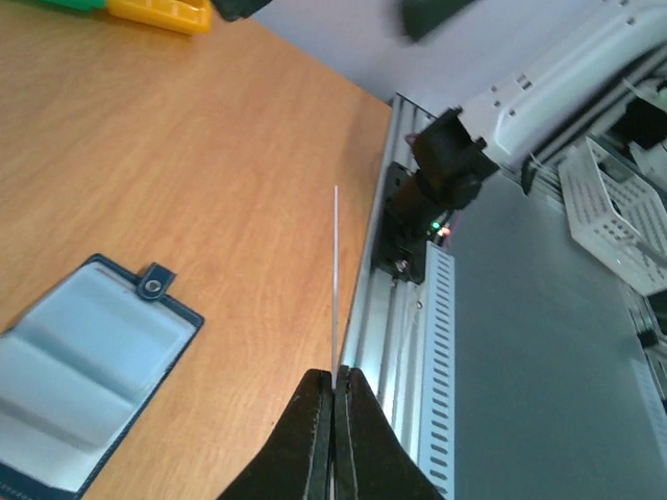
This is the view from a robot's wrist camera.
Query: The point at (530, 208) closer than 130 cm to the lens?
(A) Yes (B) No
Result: A
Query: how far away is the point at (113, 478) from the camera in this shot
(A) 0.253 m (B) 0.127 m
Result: A
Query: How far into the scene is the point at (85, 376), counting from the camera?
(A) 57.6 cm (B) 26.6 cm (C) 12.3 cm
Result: B
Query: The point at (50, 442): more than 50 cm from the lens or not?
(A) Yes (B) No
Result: B
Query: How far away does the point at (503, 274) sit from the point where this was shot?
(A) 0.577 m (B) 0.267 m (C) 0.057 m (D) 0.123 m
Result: A
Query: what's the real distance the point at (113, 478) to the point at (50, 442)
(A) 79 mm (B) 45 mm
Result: B
